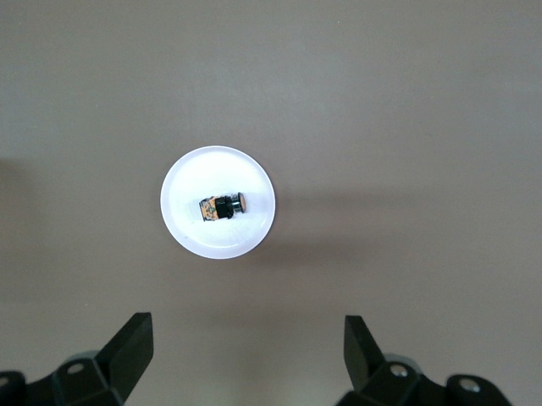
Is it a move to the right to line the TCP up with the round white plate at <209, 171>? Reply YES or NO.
NO
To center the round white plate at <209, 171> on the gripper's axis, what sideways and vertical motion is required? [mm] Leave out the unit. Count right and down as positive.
-88, -70
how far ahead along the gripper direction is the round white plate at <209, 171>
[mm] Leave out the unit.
376
